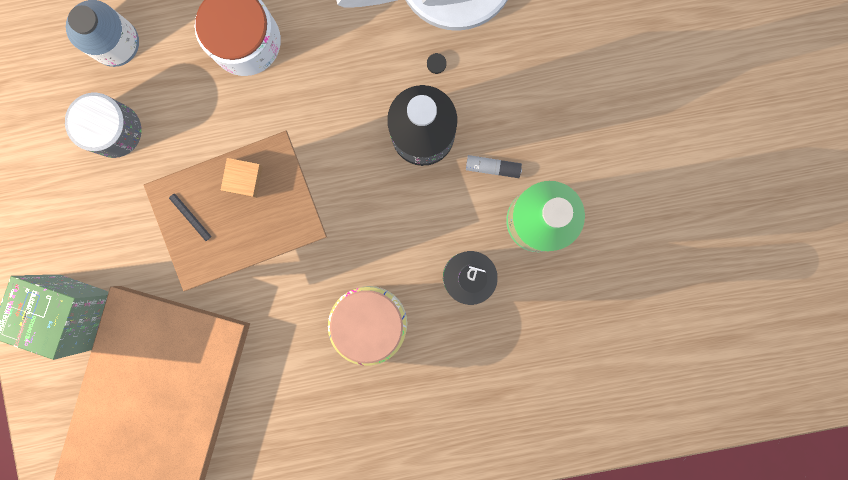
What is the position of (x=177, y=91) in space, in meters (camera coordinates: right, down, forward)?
(-0.295, -0.178, 1.912)

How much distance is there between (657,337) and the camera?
1.905 meters

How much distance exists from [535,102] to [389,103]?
175 mm

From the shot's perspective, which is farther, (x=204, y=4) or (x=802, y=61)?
(x=802, y=61)

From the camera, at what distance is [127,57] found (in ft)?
6.195

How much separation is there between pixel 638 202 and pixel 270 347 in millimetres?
473

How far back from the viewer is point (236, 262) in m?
1.763

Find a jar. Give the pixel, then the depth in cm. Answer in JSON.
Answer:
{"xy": [367, 325], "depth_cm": 179.5}

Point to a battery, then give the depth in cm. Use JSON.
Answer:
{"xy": [494, 166], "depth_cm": 189.1}

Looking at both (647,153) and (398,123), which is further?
(647,153)

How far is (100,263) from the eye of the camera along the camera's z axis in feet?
6.263

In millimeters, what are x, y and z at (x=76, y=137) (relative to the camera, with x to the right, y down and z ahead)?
(-390, -115, 1789)

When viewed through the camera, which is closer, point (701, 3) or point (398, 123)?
point (398, 123)

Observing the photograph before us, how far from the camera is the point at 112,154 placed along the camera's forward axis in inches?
73.20

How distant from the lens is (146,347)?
1.845 metres

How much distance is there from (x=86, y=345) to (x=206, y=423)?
16.4 cm

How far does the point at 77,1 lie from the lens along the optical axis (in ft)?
6.279

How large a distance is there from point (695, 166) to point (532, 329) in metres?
0.276

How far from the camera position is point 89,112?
70.45 inches
